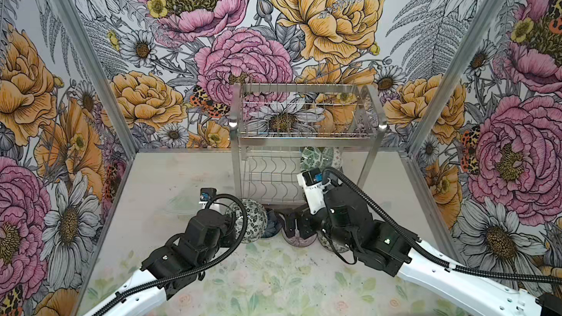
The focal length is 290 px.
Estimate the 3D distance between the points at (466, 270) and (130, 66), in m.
1.047
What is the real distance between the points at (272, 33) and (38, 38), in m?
0.630
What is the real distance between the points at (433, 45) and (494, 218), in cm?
56.6
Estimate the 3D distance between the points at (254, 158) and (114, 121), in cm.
54.1
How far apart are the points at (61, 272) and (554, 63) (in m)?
1.353
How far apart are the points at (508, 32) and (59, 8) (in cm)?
122.6
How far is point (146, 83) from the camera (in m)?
1.022
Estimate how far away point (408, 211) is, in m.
1.056
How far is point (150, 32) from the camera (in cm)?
89.6
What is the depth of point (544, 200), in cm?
70.6
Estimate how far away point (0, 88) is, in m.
0.626
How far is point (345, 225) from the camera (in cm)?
53.5
